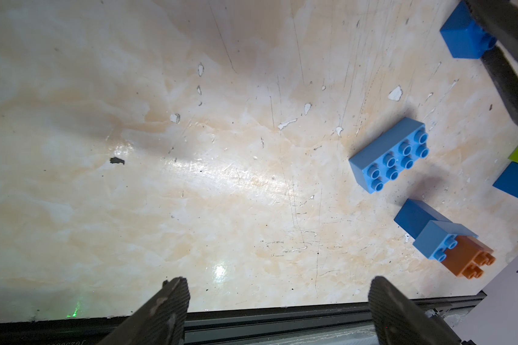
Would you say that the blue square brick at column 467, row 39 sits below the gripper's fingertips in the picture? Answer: No
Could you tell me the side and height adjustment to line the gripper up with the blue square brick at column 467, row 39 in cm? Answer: 13.8 cm to the right, then 10.3 cm up
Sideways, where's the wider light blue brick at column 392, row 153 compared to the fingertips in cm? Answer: 9.8 cm to the right
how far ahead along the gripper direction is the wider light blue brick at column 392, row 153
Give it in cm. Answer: 9.8 cm
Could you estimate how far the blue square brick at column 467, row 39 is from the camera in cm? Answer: 14.6 cm
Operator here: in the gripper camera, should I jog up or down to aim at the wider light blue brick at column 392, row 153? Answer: Up
